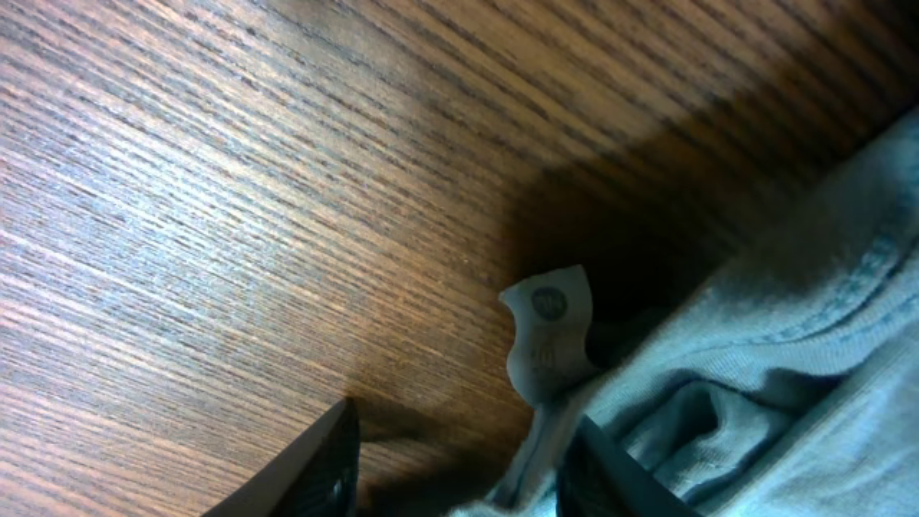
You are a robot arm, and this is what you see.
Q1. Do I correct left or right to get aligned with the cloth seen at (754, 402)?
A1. Right

